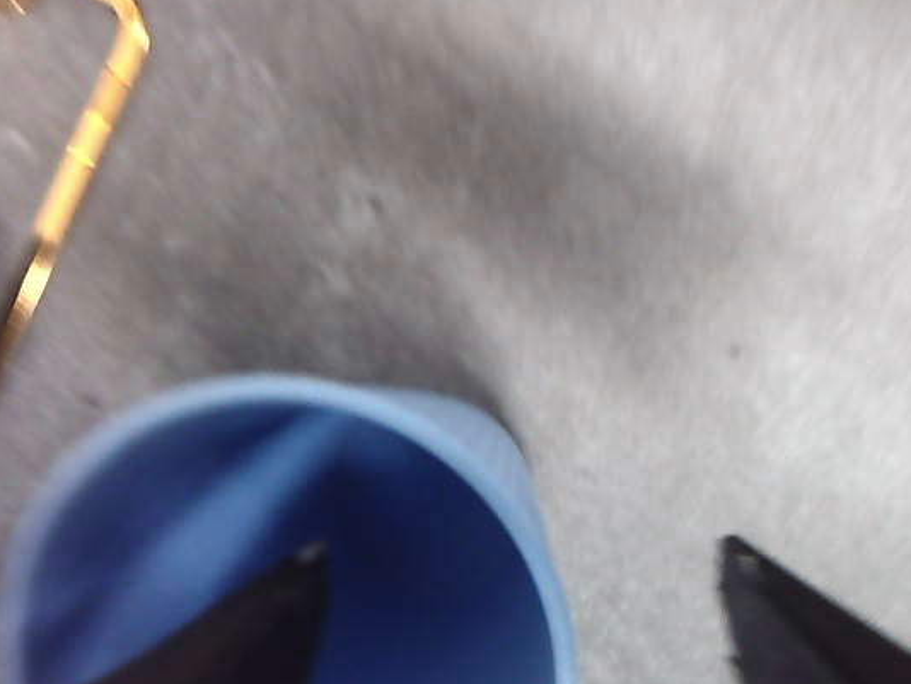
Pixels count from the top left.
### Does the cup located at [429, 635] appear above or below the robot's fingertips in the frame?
below

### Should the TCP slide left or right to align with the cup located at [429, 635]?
left

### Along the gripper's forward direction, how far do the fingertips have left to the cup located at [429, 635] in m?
0.034

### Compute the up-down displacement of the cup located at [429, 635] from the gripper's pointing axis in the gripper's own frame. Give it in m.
down by 0.041

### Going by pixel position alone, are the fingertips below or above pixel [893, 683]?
above

